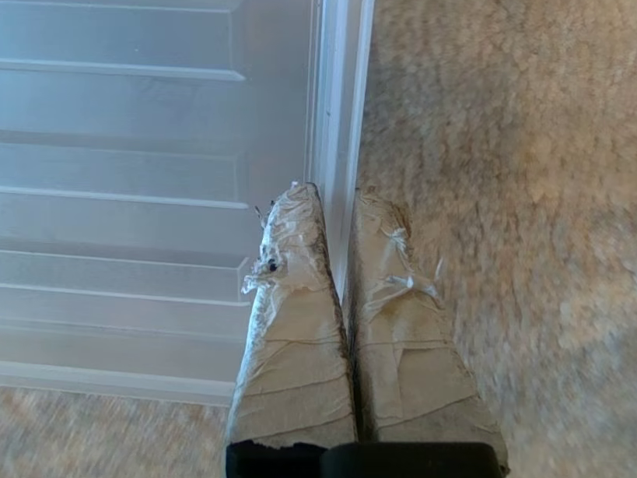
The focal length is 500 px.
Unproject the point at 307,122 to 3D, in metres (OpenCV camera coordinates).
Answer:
(-0.003, -0.034, 0.147)

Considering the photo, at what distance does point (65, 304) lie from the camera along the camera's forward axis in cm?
18.2

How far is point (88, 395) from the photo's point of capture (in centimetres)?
20.3

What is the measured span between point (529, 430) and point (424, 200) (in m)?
0.134

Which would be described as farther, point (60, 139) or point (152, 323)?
point (152, 323)

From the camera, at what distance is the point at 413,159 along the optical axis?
152 mm

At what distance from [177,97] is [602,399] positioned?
0.688 ft

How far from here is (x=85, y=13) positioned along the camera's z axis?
132mm

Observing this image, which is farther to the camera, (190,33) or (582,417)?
(582,417)

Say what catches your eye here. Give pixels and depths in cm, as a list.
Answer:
- tray [26,145]: 15.2 cm

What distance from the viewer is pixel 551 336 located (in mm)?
197

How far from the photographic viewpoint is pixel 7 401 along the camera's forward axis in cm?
20.2

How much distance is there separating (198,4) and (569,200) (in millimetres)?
127

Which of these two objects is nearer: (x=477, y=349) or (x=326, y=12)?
(x=326, y=12)

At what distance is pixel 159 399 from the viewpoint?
205 mm

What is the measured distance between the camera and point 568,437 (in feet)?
0.764

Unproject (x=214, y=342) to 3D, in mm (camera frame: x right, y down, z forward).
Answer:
(-40, 40, 189)

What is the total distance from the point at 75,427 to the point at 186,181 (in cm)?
13.2
